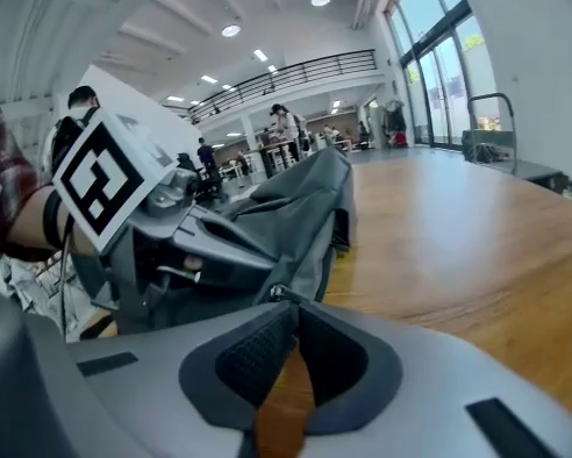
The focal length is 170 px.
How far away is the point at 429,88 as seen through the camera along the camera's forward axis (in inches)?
106.68

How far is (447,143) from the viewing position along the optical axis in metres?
2.862

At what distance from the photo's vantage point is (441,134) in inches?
116.81

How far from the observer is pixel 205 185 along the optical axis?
3.410 m

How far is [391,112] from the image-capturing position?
4179mm
